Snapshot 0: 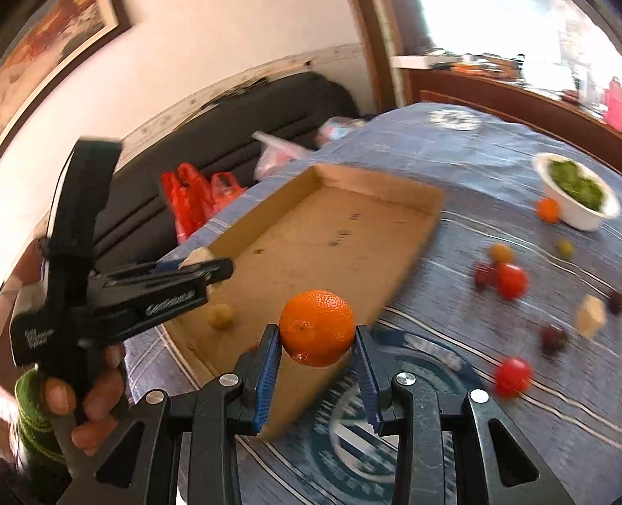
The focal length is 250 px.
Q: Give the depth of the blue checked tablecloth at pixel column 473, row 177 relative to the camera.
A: The blue checked tablecloth at pixel column 473, row 177 sits about 12.4 inches away.
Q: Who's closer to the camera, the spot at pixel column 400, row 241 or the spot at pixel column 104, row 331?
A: The spot at pixel column 104, row 331 is nearer.
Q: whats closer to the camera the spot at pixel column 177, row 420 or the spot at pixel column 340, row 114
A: Closer: the spot at pixel column 177, row 420
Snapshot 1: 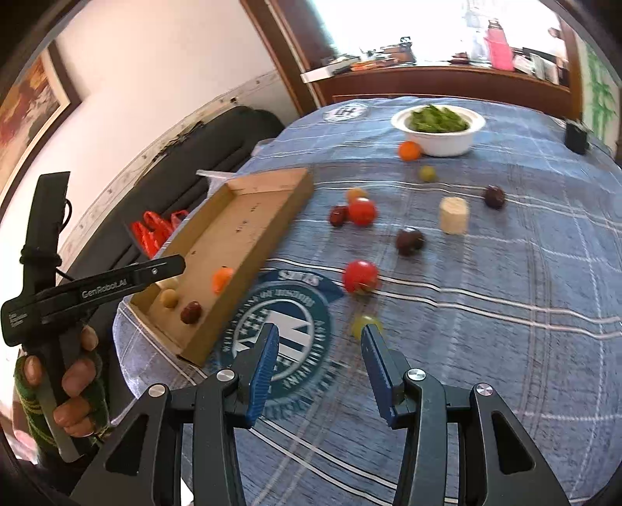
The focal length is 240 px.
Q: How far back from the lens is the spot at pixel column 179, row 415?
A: The spot at pixel column 179, row 415 sits about 2.4 inches away.
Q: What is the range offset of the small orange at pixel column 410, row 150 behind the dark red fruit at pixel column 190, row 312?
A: About 1.6 inches.
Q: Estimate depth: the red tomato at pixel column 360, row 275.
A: Somewhere near 7.7 inches.
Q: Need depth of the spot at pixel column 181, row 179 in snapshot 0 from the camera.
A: Roughly 37.3 inches from the viewpoint.
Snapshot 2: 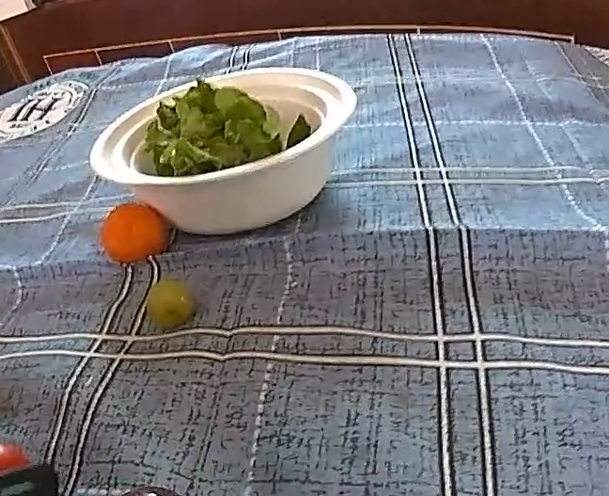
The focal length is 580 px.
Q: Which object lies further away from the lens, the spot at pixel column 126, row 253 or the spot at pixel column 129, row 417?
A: The spot at pixel column 126, row 253 is further.
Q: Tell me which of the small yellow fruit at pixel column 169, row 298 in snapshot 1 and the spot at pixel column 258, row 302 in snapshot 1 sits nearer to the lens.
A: Pretty sure it's the spot at pixel column 258, row 302 in snapshot 1.
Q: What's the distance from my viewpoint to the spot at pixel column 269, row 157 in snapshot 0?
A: About 38.2 inches.
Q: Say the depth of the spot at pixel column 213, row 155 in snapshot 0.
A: Roughly 40.6 inches from the viewpoint.
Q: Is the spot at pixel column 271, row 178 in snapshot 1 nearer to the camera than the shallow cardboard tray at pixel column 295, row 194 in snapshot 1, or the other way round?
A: The shallow cardboard tray at pixel column 295, row 194 in snapshot 1 is nearer the lens.
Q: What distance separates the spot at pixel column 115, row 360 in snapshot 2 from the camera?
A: The spot at pixel column 115, row 360 in snapshot 2 sits about 9.7 inches away.
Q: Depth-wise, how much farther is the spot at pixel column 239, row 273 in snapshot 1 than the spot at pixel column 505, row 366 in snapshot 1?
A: By about 4.9 inches.
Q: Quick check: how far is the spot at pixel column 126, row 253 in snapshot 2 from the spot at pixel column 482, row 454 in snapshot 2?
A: It's about 7.9 inches.
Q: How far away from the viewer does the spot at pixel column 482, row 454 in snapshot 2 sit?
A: The camera is 7.3 inches from the spot at pixel column 482, row 454 in snapshot 2.
